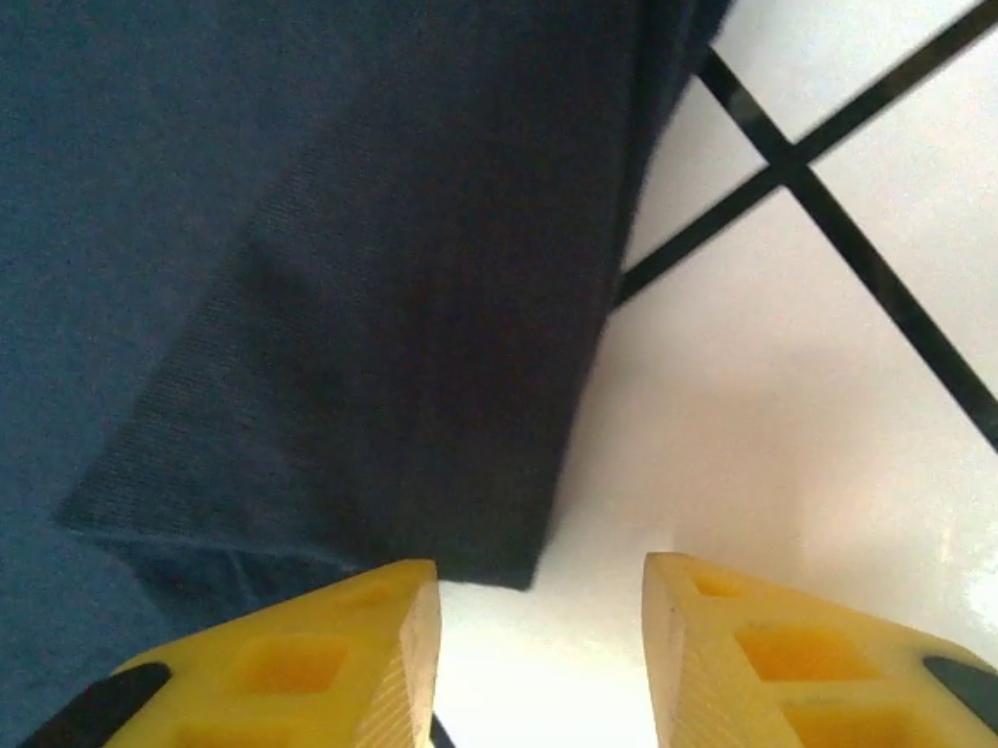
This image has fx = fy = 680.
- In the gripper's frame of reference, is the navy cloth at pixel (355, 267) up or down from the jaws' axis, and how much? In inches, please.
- Move 1.3 in up.
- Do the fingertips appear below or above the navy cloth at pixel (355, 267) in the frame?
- The fingertips appear below the navy cloth at pixel (355, 267) in the frame.
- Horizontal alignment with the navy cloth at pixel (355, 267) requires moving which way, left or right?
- Pretty sure it's left.
